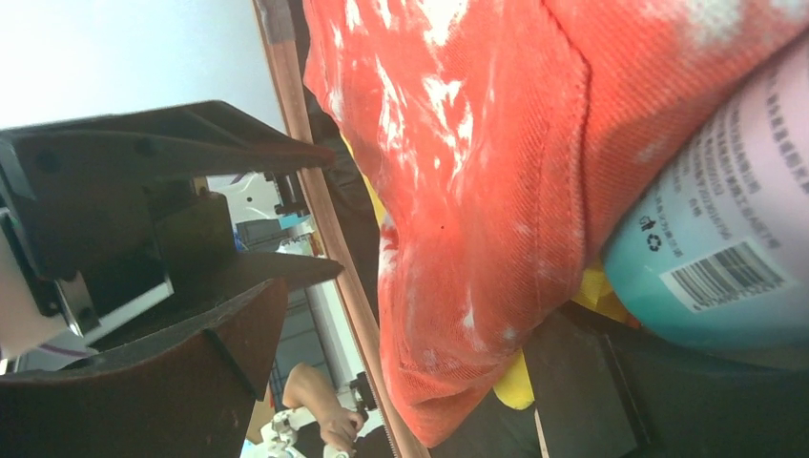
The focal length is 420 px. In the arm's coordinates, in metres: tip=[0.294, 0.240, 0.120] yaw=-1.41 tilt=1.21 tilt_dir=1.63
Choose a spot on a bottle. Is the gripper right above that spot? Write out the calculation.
Bottle: at (725, 248)
Spot straight below the gripper: (421, 279)
Error right in the picture ≈ 0.066 m
Error up in the picture ≈ 0.074 m
Picture right, in the arm's axes = (cos(yaw), sin(yaw)) = (cos(-1.41), sin(-1.41)) = (0.160, -0.987)
Picture up, in the arm's axes = (-sin(yaw), cos(yaw)) = (0.987, 0.160)
Move = error right × picture right + error up × picture up = 0.066 × (0.160, -0.987) + 0.074 × (0.987, 0.160) = (0.084, -0.053) m
Target = tip + move = (0.294, 0.240) + (0.084, -0.053) = (0.378, 0.187) m
Distance to move = √(0.084² + (-0.053)²) = 0.099 m
Lined up (within 0.02 m)? 0.099 ≥ 0.02, so no
